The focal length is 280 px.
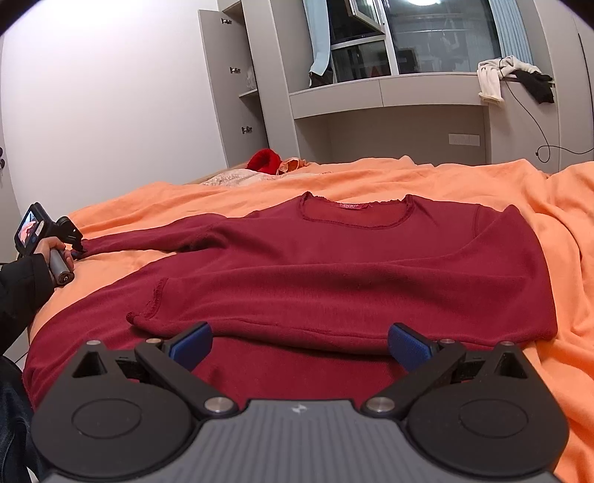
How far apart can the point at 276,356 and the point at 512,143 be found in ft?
5.666

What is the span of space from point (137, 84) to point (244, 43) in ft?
3.790

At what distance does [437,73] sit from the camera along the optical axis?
120.5 cm

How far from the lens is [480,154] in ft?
5.474

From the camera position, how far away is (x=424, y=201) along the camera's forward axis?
352mm

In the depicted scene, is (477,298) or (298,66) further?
(298,66)

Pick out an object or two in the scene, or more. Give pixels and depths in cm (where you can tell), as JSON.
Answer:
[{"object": "maroon sweater", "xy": [334, 260]}, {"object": "small pink neck label", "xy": [349, 205], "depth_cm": 41.1}, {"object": "small pale emblem", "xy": [297, 409], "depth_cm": 5.7}]

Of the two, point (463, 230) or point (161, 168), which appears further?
point (161, 168)

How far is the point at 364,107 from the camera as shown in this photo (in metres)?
1.583

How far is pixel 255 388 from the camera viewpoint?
0.494 ft

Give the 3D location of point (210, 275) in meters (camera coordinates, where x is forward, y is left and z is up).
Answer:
(0.263, 0.090, -0.016)

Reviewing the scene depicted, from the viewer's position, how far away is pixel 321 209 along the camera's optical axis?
0.414m

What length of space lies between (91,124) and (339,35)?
2.161 meters

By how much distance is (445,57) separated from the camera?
1660 mm

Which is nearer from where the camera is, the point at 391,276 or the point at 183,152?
the point at 391,276

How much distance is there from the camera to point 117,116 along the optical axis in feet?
4.351

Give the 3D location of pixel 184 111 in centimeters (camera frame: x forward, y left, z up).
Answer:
(173.4, 88.4, 112.0)

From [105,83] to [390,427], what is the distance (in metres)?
2.080
